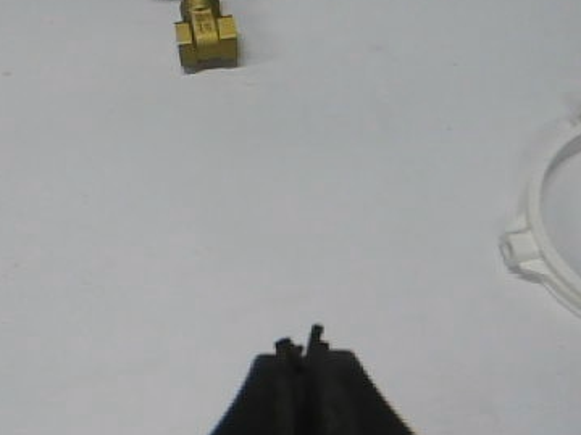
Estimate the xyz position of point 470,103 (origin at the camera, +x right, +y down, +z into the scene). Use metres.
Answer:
(0.102, -0.065, 0.450)

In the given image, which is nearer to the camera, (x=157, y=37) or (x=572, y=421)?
(x=572, y=421)

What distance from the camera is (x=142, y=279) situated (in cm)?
39.5

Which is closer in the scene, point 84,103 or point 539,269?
point 539,269

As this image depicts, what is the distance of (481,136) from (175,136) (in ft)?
0.557

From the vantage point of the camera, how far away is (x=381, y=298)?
15.35 inches

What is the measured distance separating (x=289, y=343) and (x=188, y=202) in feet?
0.330

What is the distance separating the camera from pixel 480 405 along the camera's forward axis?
0.363 meters

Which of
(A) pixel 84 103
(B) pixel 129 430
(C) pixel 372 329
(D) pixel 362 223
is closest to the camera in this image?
(B) pixel 129 430

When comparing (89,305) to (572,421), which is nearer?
(572,421)

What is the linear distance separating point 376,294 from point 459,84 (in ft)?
0.468

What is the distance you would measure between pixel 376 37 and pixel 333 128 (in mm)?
72

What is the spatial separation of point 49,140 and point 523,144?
26.1cm

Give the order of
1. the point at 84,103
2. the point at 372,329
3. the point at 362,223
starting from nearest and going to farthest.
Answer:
the point at 372,329, the point at 362,223, the point at 84,103

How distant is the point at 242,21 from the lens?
480 millimetres

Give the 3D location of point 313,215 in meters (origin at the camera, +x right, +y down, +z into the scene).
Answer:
(0.012, -0.001, 0.414)

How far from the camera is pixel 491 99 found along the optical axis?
1.480 feet

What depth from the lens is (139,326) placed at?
0.382 m

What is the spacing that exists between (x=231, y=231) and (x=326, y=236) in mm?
49

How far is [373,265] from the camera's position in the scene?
0.399 meters

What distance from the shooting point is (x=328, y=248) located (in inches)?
15.91

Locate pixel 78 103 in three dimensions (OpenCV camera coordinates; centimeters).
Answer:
(-12.0, -6.4, 44.9)

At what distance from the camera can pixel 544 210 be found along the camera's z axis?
0.414 metres
